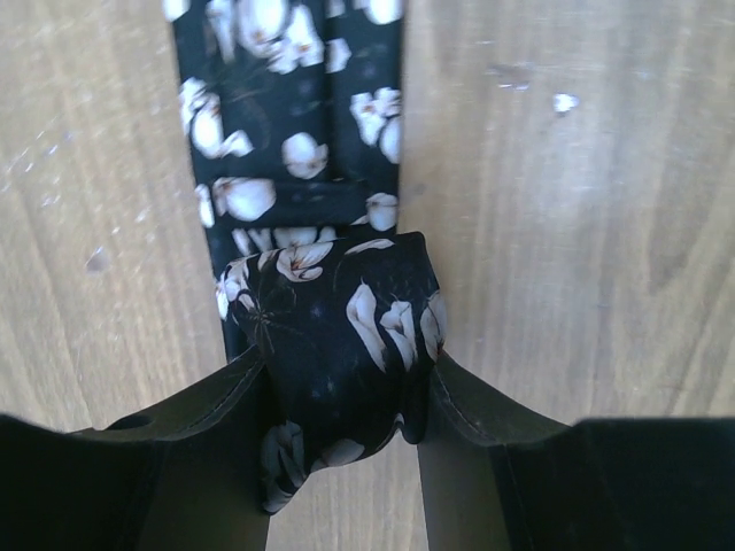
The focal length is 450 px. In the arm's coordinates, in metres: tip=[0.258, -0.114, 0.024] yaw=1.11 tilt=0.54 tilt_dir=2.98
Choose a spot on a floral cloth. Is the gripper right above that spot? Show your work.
Floral cloth: at (342, 316)
Where the gripper would land: (351, 337)
Offset right in the image: about 0.008 m
Offset up in the image: about 0.026 m
Image right, in the arm's axes = (cos(yaw), sin(yaw)) = (cos(1.11), sin(1.11)) = (0.445, 0.896)
Image up, in the arm's axes = (-sin(yaw), cos(yaw)) = (-0.896, 0.445)
Move = offset right * image right + offset up * image up = 0.008 * (0.445, 0.896) + 0.026 * (-0.896, 0.445) = (-0.020, 0.019) m
Goal = tip + move = (0.258, -0.114) + (-0.020, 0.019) = (0.238, -0.095) m
Length of the move = sqrt((-0.020)^2 + 0.019^2) = 0.028 m
Lined up (within 0.02 m)? 0.028 >= 0.02, so no
